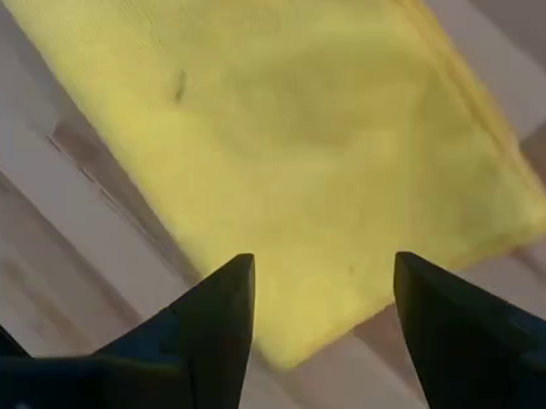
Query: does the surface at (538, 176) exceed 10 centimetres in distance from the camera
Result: yes
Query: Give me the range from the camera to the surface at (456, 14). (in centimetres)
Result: 15 centimetres
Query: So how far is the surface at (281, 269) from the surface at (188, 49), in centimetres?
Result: 11 centimetres
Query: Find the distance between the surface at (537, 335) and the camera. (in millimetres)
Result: 63 millimetres
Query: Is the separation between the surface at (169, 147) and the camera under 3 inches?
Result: no
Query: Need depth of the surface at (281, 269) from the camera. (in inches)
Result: 8 inches
